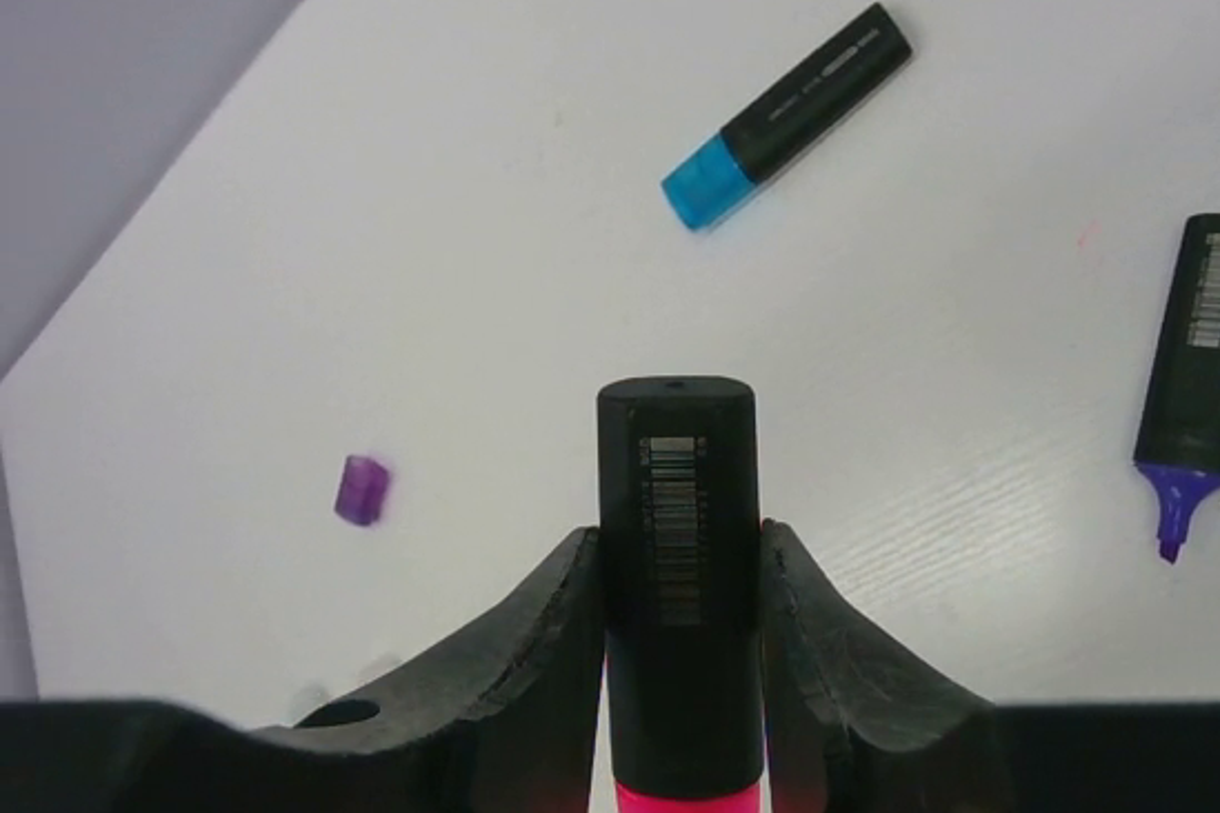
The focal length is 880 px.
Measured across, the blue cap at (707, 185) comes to 0.030 m.
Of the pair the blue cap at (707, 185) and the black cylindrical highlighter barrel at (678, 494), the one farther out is the blue cap.
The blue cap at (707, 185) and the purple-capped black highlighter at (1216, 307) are 0.181 m apart.
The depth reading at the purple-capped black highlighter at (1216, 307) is 0.243 m.
